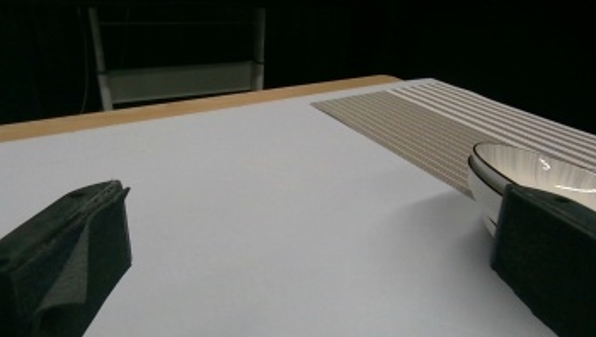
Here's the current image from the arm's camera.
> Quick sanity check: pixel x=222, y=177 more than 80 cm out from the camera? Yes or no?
no
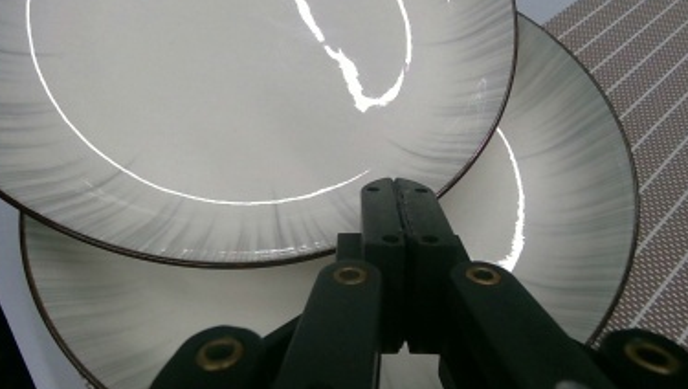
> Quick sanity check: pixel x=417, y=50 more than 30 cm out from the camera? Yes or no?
no
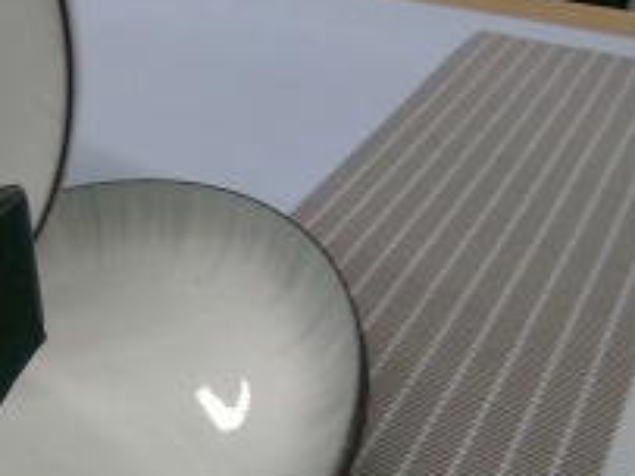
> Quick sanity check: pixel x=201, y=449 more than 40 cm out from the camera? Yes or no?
no
